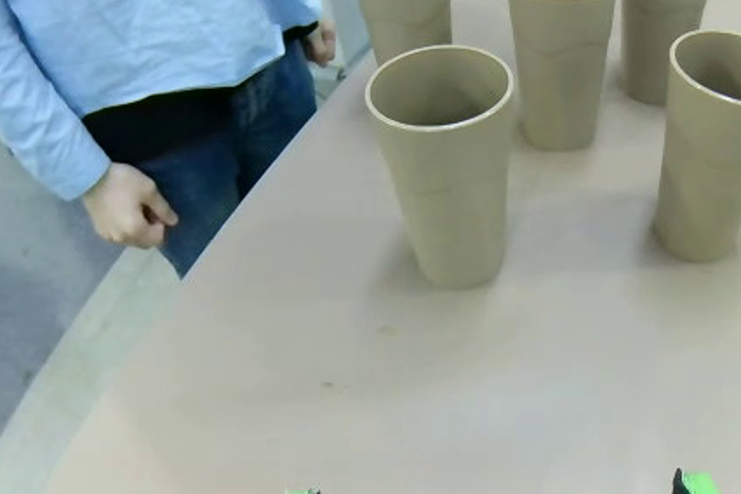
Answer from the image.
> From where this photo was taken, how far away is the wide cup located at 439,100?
41.1 cm.
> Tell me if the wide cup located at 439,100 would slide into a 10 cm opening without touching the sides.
Yes.
